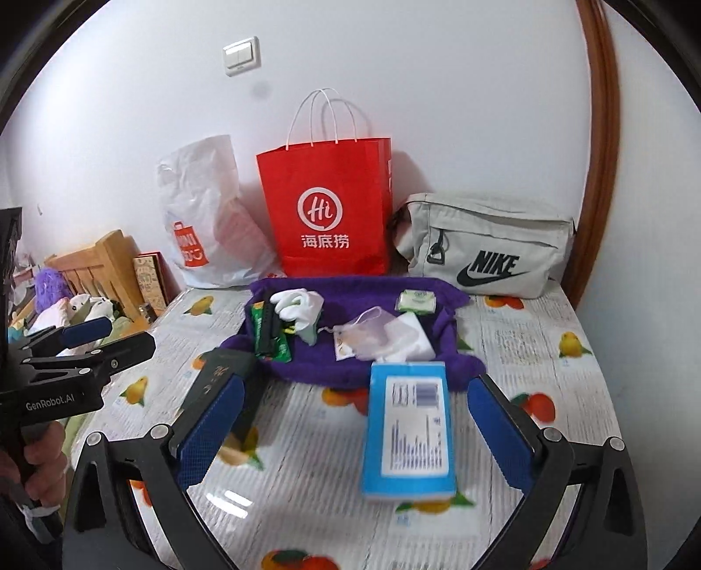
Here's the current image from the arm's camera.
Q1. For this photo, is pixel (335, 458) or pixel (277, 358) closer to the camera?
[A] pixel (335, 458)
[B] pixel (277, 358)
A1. A

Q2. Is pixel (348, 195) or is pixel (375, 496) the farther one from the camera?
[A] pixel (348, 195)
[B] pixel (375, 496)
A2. A

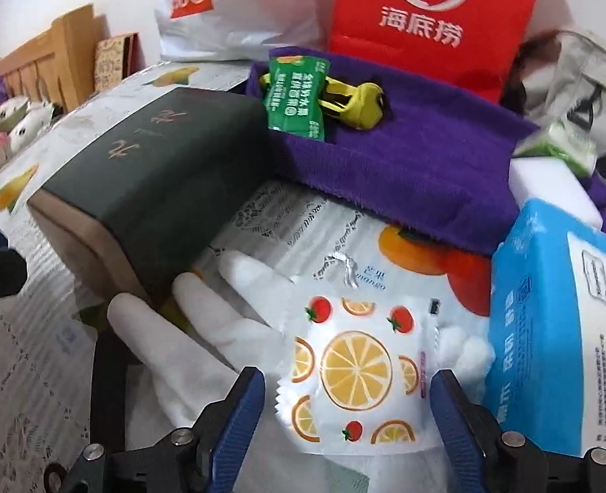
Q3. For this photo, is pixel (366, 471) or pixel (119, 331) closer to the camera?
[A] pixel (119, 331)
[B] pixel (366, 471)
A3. B

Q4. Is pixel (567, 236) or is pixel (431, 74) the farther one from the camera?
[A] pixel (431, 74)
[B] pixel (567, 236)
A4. A

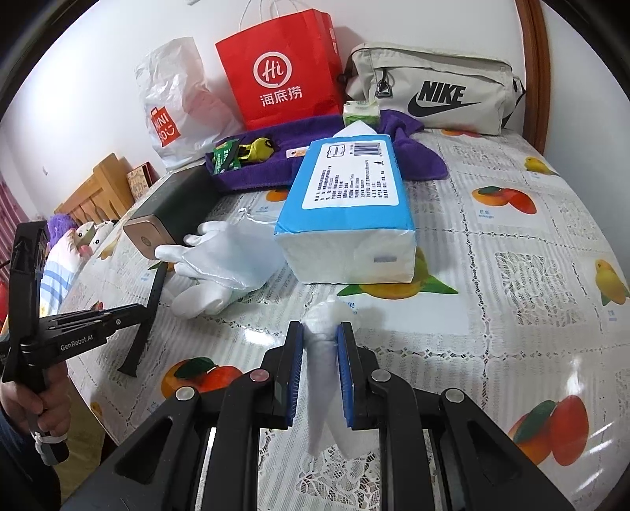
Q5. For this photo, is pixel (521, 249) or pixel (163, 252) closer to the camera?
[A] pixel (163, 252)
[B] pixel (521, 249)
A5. B

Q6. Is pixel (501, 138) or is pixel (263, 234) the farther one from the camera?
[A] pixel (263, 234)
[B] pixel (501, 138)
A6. B

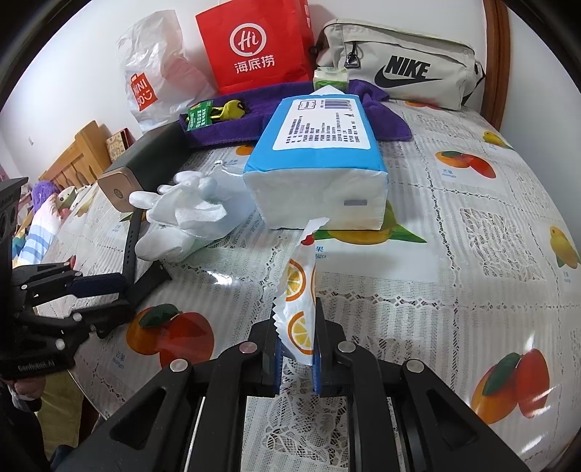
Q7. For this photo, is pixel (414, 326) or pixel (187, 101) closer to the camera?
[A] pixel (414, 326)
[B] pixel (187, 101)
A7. A

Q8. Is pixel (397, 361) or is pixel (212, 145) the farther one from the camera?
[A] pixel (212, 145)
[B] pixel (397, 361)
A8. A

